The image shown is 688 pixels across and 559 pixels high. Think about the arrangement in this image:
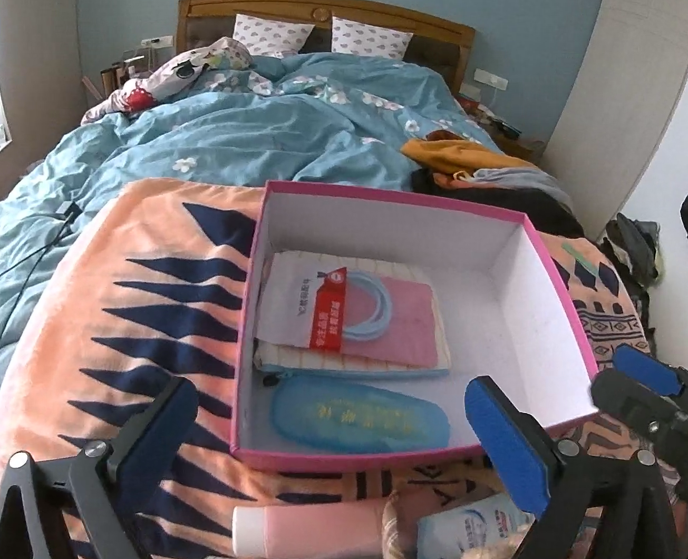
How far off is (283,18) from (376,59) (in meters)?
0.66

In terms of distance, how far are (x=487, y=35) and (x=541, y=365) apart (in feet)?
6.88

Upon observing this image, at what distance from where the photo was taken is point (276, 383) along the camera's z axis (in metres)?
0.26

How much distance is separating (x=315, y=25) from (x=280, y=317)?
1863mm

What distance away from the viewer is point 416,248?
376 millimetres

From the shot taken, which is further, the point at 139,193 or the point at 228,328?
the point at 139,193

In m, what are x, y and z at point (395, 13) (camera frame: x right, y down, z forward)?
(0.311, -1.522, 1.380)

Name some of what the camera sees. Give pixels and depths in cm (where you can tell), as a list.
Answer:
- striped cloth (357, 361): 28.8 cm
- cable packet (349, 309)
- pink tube (309, 530): 18.6 cm
- orange patterned blanket (119, 316): 29.2 cm
- blue case (359, 417): 23.7 cm
- pink box (415, 459): 18.1 cm

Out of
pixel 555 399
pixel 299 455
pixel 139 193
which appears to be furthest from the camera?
pixel 139 193

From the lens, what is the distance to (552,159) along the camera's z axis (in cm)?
190.1

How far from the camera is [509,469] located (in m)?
0.07

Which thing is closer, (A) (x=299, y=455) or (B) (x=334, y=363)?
(A) (x=299, y=455)

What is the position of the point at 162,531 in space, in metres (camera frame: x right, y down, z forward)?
(-0.146, 0.205, 0.173)

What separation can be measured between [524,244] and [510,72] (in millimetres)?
2038

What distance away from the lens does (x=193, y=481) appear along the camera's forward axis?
210 millimetres

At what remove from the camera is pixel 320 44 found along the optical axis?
1490 mm

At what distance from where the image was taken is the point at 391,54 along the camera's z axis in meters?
1.44

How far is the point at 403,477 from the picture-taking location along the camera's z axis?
0.24 m
